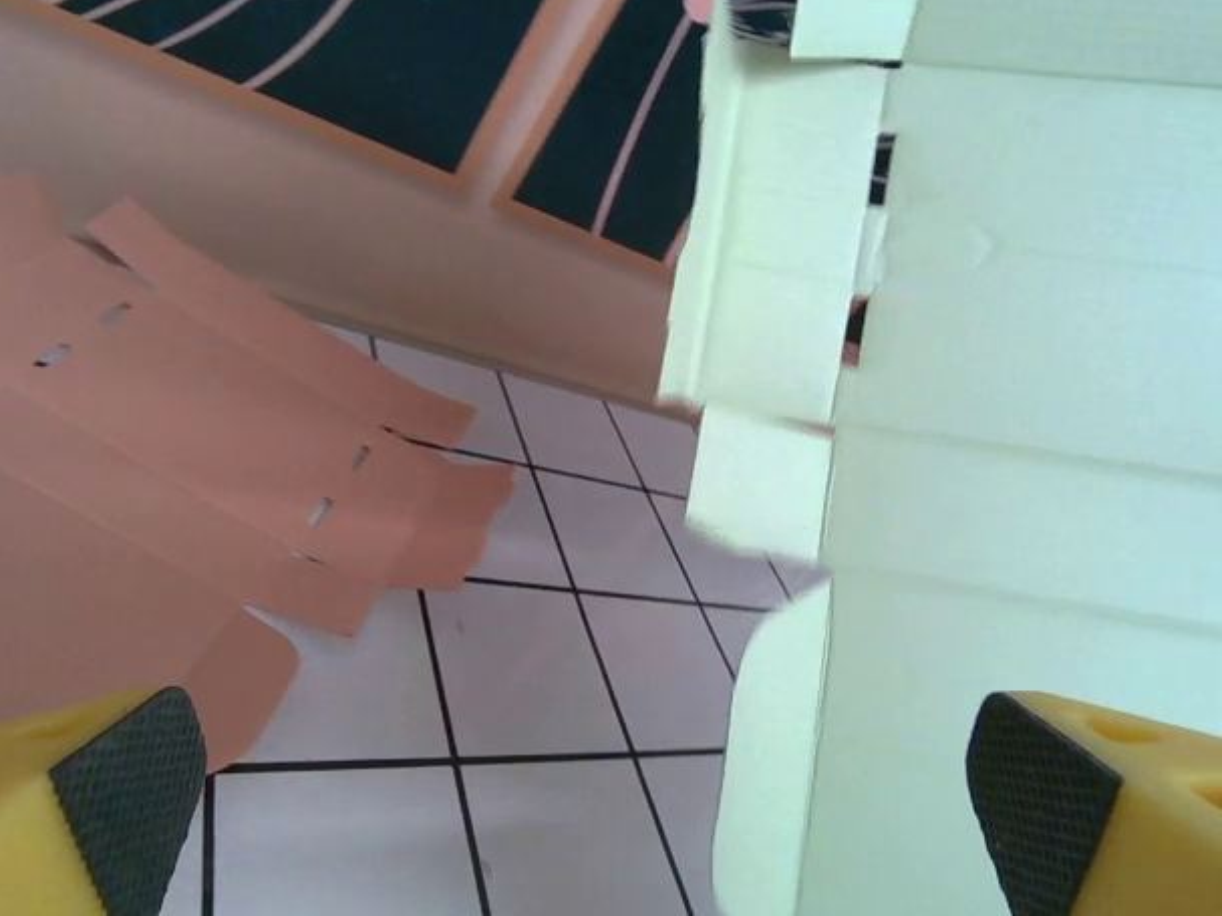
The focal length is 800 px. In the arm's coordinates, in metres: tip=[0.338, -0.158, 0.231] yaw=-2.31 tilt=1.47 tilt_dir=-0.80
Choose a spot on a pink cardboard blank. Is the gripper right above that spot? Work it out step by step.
Pink cardboard blank: at (135, 492)
Going straight down, the gripper lands: below the picture
Gap right in the picture ≈ -0.100 m
Gap up in the picture ≈ 0.218 m
Picture right, in the arm's axes = (cos(yaw), sin(yaw)) = (cos(-2.31), sin(-2.31)) = (-0.674, -0.739)
Picture up, in the arm's axes = (-sin(yaw), cos(yaw)) = (0.739, -0.674)
Move = gap right × picture right + gap up × picture up = -0.100 × (-0.674, -0.739) + 0.218 × (0.739, -0.674) = (0.229, -0.073) m
Goal = tip + move = (0.338, -0.158) + (0.229, -0.073) = (0.567, -0.231) m
Length of the move = √(0.229² + (-0.073)²) = 0.240 m
Lined up (within 0.02 m)? 0.240 ≥ 0.02, so no
